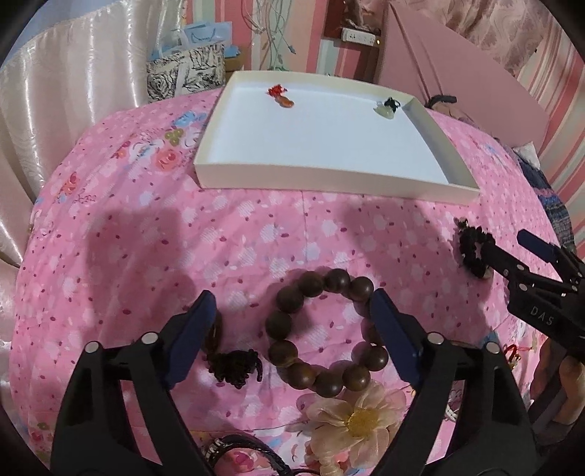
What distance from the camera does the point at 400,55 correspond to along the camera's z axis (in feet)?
2.11

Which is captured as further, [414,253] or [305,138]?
[305,138]

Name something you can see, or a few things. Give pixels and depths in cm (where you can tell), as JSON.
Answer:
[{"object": "white tray", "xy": [292, 178], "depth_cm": 19.9}, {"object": "cream fabric flower", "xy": [351, 421], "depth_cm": 10.2}, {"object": "dark cord bracelet", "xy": [241, 453]}, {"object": "brown wooden bead bracelet", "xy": [321, 333]}, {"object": "red-orange pendant", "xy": [282, 99], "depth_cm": 29.5}]

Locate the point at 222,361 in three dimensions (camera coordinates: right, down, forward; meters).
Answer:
(-0.045, 0.083, 0.125)

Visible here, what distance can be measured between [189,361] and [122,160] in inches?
9.94

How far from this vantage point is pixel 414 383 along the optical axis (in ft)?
0.19

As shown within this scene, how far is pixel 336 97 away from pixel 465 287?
34.1 centimetres

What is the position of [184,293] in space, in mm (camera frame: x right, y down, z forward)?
(-80, 45, 151)

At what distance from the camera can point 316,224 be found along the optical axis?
7.80 inches

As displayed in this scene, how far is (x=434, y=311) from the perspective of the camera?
0.16 m

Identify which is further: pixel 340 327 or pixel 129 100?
pixel 129 100

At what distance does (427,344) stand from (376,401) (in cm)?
8.6

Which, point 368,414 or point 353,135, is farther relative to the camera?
point 353,135

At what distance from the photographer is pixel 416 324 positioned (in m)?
0.08

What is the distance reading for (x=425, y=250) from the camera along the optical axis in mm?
195

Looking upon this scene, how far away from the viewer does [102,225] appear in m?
0.15

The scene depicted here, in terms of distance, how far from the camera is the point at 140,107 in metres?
0.29

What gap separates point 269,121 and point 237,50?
0.61 meters
